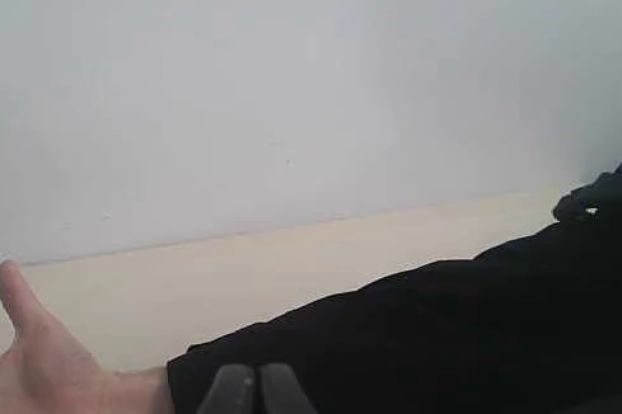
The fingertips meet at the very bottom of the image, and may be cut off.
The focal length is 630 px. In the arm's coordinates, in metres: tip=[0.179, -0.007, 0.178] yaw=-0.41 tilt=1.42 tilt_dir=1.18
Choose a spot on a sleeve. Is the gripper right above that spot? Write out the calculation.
Sleeve: at (458, 352)
Going straight down, the gripper lands: below the picture
Error right in the picture ≈ 0.090 m
Error up in the picture ≈ 0.167 m
Picture right, in the arm's axes = (cos(yaw), sin(yaw)) = (cos(-0.41), sin(-0.41)) = (0.917, -0.399)
Picture up, in the arm's axes = (-sin(yaw), cos(yaw)) = (0.399, 0.917)
Move = error right · picture right + error up · picture up = 0.090 · (0.917, -0.399) + 0.167 · (0.399, 0.917) = (0.149, 0.117) m
Target = tip + move = (0.179, -0.007) + (0.149, 0.117) = (0.328, 0.110) m
Length of the move = √(0.149² + 0.117²) = 0.189 m
Lined up (within 0.02 m)? 0.189 ≥ 0.02, so no
